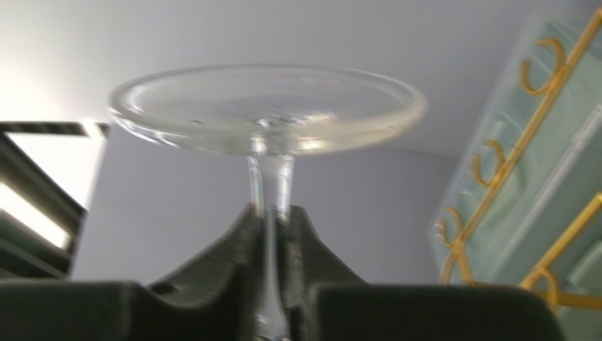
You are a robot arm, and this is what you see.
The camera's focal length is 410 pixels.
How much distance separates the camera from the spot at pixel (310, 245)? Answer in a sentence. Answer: The spot at pixel (310, 245) sits 0.101 meters from the camera.
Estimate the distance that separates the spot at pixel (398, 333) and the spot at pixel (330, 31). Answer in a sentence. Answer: distance from the spot at pixel (398, 333) to the spot at pixel (330, 31) is roughly 0.600 meters
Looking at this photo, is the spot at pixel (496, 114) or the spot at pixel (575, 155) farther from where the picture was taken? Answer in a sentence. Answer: Of the spot at pixel (496, 114) and the spot at pixel (575, 155), the one farther from the camera is the spot at pixel (496, 114).
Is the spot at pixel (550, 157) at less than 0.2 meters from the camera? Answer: No.
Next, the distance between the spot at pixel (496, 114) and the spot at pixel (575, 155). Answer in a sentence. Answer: The vector from the spot at pixel (496, 114) to the spot at pixel (575, 155) has a length of 0.146 meters.
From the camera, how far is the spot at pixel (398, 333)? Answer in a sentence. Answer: The distance from the camera to the spot at pixel (398, 333) is 0.031 meters.
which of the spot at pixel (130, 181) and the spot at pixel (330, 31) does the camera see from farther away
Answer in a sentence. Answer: Comparing the spot at pixel (330, 31) and the spot at pixel (130, 181), the more distant object is the spot at pixel (130, 181).
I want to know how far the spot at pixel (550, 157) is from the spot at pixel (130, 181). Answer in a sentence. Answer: The estimated distance from the spot at pixel (130, 181) to the spot at pixel (550, 157) is 0.761 meters.
